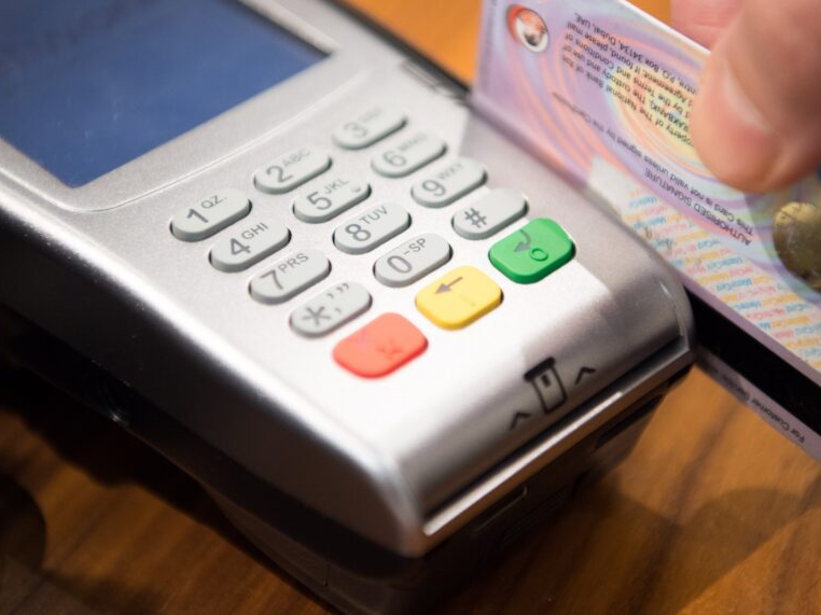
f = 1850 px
### Figure out the length of the yellow backspace key at pixel column 459, row 297. [m]
About 0.013 m

### Figure out the length of the green enter key at pixel column 532, row 251. [m]
About 0.013 m

### Figure out the length of the red cancel key at pixel column 380, row 346. [m]
About 0.013 m

### Figure out the length of the number key at pixel column 248, row 243. [m]
About 0.013 m

### Figure out the length of the keypad at pixel column 370, row 236. [m]
About 0.063 m

